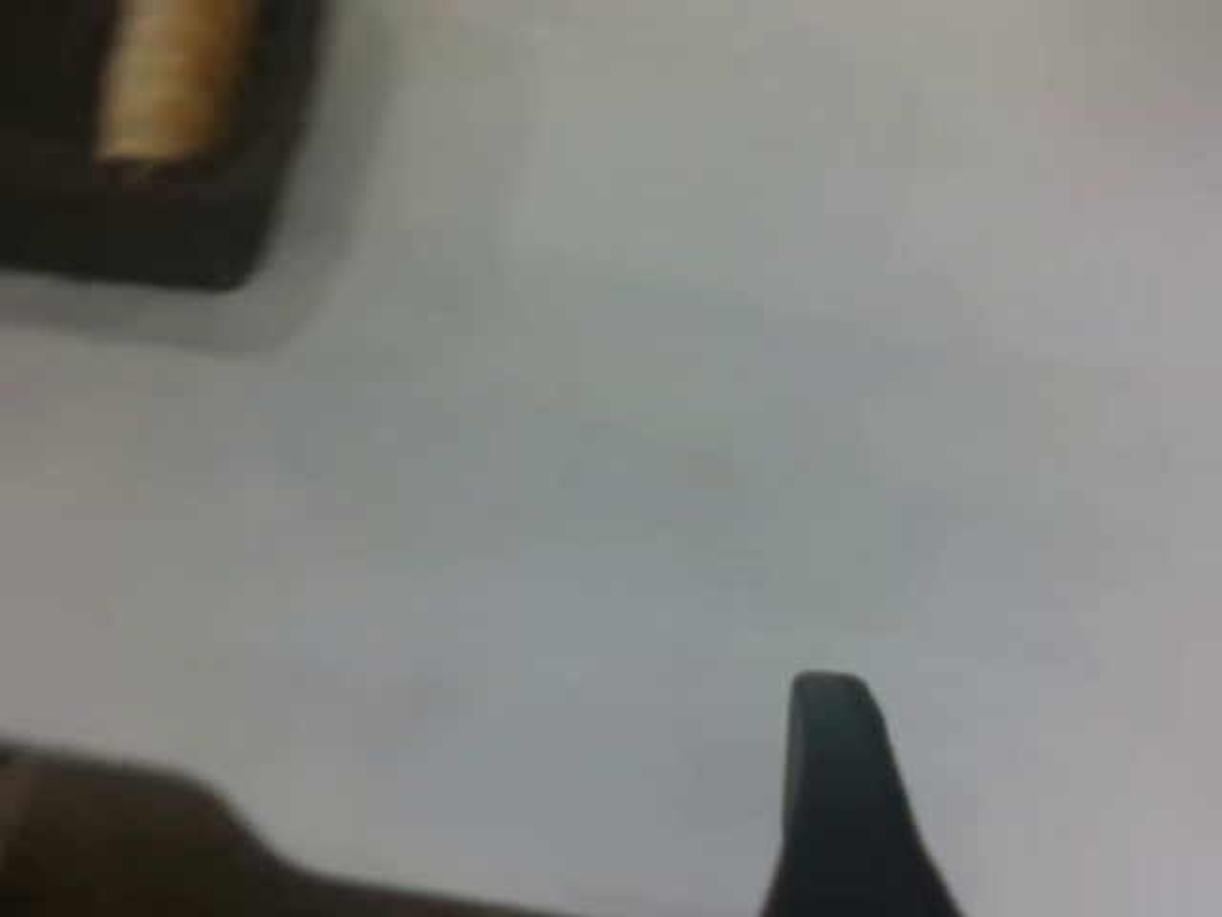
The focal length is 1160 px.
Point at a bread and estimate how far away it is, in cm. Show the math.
Position in the image: (174, 79)
Opposite edges: (105, 72), (236, 88)
Apparent size = sqrt((236 - 105)^2 + (88 - 72)^2) = 132 px
True size: about 5.6 cm
Distance from the camera = focal length * true size / apparent size = 1160 * 5.6 / 132 = 49.2 cm
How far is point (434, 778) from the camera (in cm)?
41.0
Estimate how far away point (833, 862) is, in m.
0.089
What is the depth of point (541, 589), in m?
0.441
